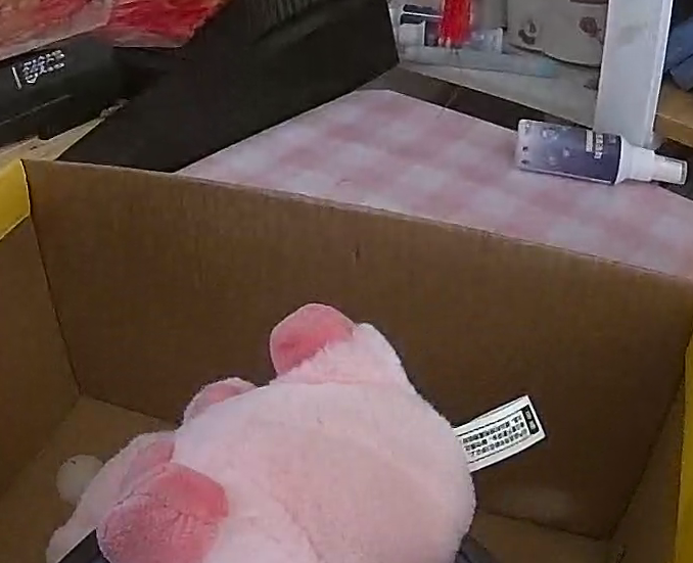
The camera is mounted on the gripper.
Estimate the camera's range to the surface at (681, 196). It's 18.8 inches away.
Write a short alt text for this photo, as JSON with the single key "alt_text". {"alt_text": "A pink stuffed toy lying in an open cardboard box, with a checked surface and a bottle behind it"}
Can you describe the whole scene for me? A pink plush toy with a white printed tag lies in an open brown cardboard box, with a small pale round object at the left. Behind the box is a surface with a pink and white checked pattern, where a bottle with a white top lies on its side. Black items and other clutter are in the background.
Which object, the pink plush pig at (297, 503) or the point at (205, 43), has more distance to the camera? The point at (205, 43).
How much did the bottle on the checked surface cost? Can't tell from the photo.
